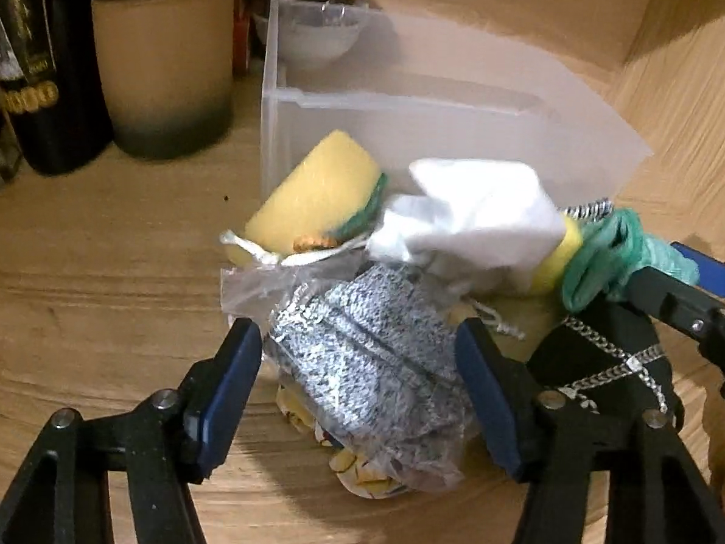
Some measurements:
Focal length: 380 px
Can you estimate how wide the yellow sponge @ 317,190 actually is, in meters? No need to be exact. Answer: 0.03 meters
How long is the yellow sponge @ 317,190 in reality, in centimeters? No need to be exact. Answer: 5 centimeters
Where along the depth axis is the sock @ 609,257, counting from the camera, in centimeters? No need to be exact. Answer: 15 centimeters
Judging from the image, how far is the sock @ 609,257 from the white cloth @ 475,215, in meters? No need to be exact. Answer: 0.08 meters
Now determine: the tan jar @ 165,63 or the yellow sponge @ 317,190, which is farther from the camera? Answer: The tan jar
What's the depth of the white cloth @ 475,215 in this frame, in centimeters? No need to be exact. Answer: 13 centimeters
